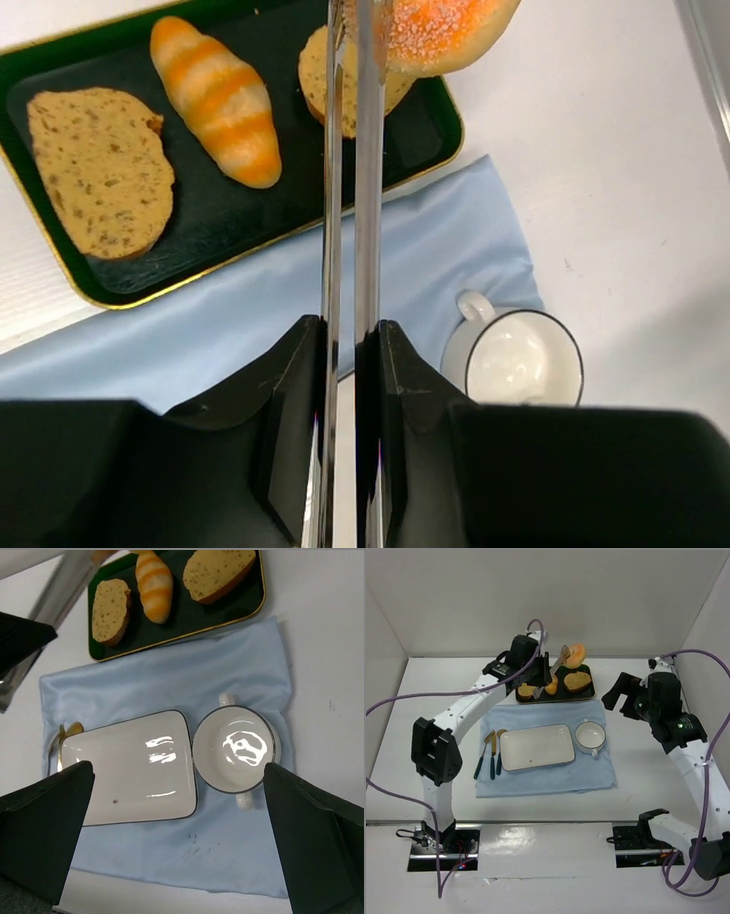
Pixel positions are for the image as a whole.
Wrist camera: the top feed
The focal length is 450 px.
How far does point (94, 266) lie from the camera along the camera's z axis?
0.304 meters

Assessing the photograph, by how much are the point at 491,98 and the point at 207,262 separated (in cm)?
28.4

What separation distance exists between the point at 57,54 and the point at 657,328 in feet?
1.839

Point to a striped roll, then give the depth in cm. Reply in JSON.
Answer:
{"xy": [217, 97], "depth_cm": 30.0}

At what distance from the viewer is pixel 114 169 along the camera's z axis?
0.290 meters

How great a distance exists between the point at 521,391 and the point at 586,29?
0.357 m

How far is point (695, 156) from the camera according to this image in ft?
1.548

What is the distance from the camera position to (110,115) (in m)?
0.290

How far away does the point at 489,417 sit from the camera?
34 millimetres

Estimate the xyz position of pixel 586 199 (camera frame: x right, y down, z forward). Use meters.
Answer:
(0.214, -0.076, 0.429)

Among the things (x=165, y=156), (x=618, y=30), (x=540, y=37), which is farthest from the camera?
(x=618, y=30)

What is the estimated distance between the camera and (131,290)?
12.24 inches

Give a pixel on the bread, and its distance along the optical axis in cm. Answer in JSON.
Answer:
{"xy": [439, 29], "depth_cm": 18.3}

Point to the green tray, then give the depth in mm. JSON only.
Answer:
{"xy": [205, 228], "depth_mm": 327}

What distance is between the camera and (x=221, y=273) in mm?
318

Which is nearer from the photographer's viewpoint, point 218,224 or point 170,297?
point 170,297

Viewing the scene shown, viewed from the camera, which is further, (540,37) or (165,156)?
(540,37)

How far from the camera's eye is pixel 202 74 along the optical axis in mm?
297

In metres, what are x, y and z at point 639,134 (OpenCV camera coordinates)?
(0.279, -0.147, 0.451)

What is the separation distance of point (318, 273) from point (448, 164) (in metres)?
0.148
